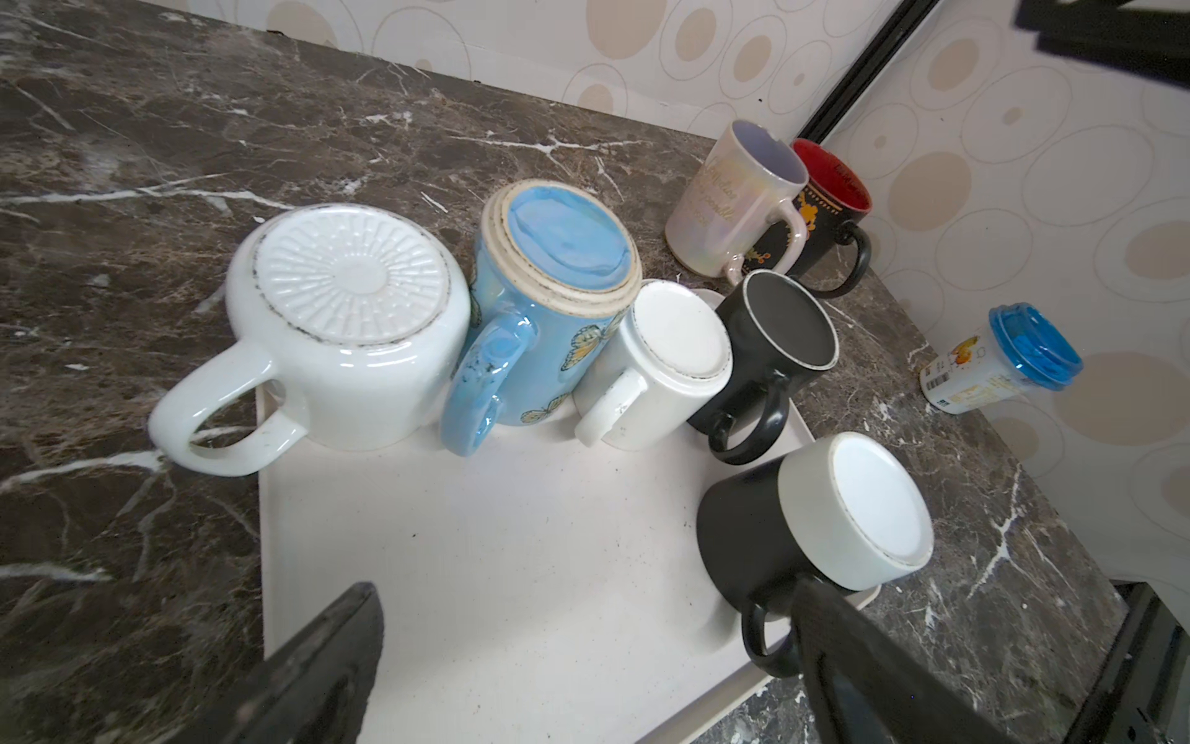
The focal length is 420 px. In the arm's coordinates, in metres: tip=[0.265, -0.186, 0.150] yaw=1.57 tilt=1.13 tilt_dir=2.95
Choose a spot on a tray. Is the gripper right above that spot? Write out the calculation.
Tray: pixel (515, 547)
Where the gripper would land: (476, 659)
Gap right in the image: about 0.014 m
Gap up in the image: about 0.049 m
Image right, in the arm's axes = (cos(yaw), sin(yaw)) = (cos(1.57), sin(1.57)) = (0.001, 1.000)
Image up, in the arm's axes = (-sin(yaw), cos(yaw)) = (-1.000, 0.001)
Move = gap right * image right + gap up * image up = 0.014 * (0.001, 1.000) + 0.049 * (-1.000, 0.001) = (-0.049, 0.014) m
Goal = tip + move = (0.265, -0.186) + (-0.049, 0.014) = (0.216, -0.172) m
Distance to move = sqrt((-0.049)^2 + 0.014^2) = 0.051 m
Lined up (within 0.02 m)? 0.051 >= 0.02, so no
